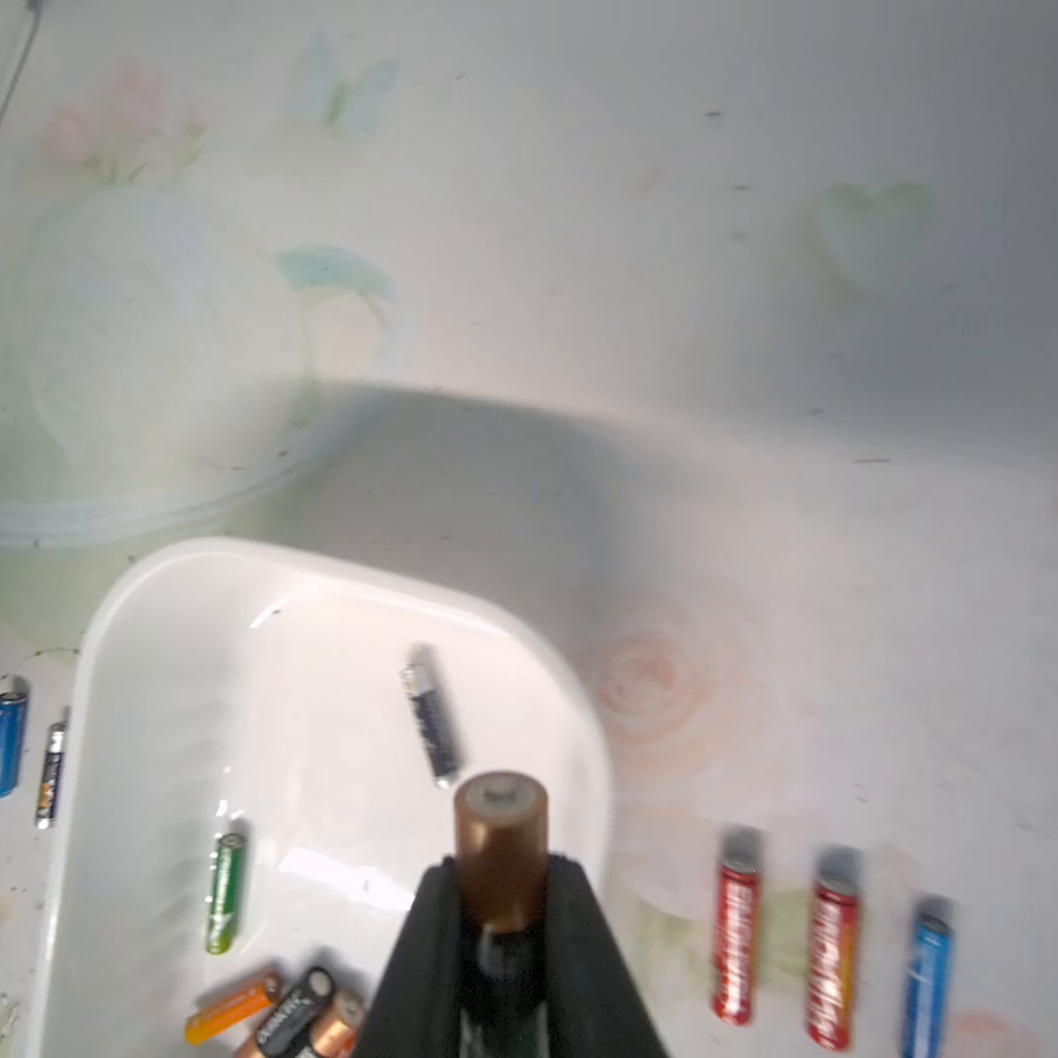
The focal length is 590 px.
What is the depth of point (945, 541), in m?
0.192
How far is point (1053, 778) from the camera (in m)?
0.186
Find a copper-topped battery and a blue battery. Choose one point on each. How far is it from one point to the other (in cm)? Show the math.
Copper-topped battery: at (501, 799), depth ≈ 8.9 cm
Blue battery: at (13, 703), depth ≈ 27.0 cm
Gap across the image ≈ 21.9 cm
Depth gap = 27.0 − 8.9 = 18.1 cm
Straight-line distance = √(gap across the image² + depth gap²) = √(21.9² + 18.1²) = 28.4 cm
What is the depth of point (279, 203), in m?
0.243
